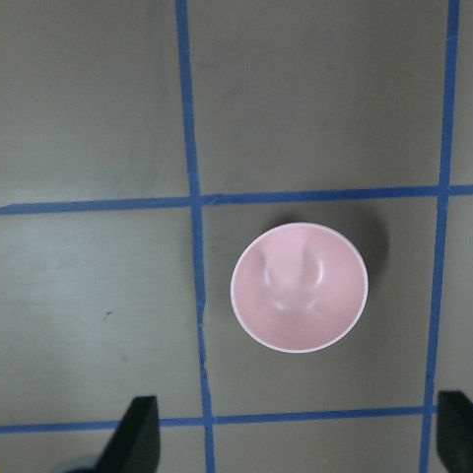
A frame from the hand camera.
Is the arm lined up on the bowl at <299, 288>, give or take 1 centimetre?
A: No
B: Yes

A

Where along the depth axis is the bowl at <299, 288>, counting from the camera?
A: 89.6 centimetres
B: 45.3 centimetres

B

